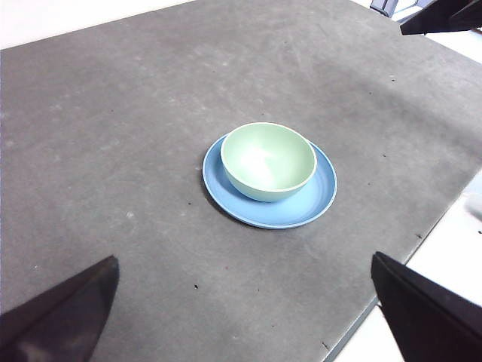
Please estimate the fingertips' distance from the green bowl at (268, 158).
(A) 275.5 cm
(B) 43.4 cm
(C) 80.4 cm
(D) 148.8 cm
B
How far away from the viewer does the blue plate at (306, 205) sit?
(A) 167.2 cm
(B) 307.5 cm
(C) 90.9 cm
(D) 49.5 cm
D
how much do we shift the wrist sideways to center the fingers on the blue plate
(A) left: 8.6 cm
(B) right: 8.6 cm
B
